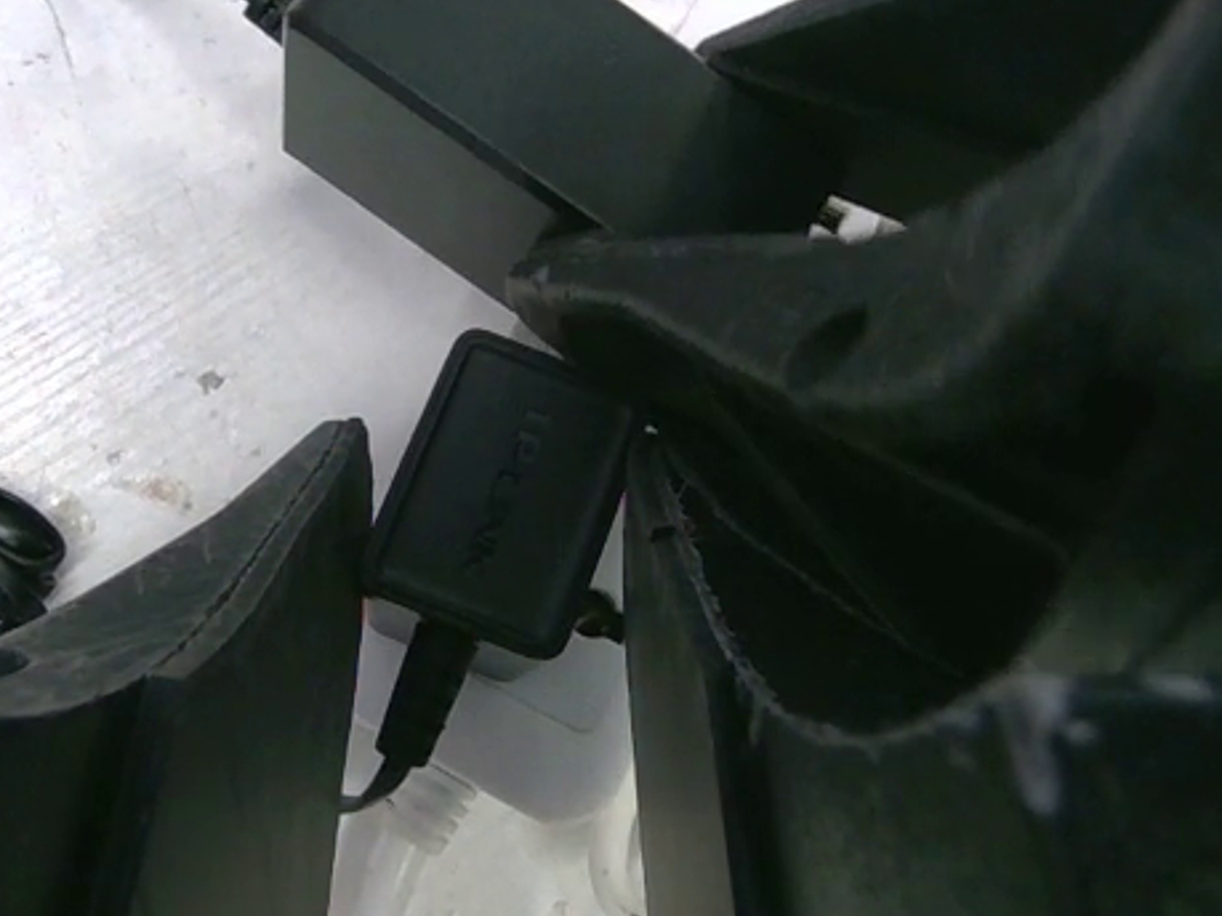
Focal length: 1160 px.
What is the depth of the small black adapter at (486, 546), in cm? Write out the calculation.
True size: about 5.1 cm
Endpoints: (412, 770), (549, 359)
Size in pixels = sqrt((549 - 412)^2 + (770 - 359)^2) = 433 px
Distance = focal length * true size / size in pixels = 1160 * 5.1 / 433 = 13.7 cm
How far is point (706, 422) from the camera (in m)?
0.129
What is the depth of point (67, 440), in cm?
19.3
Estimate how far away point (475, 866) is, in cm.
20.6
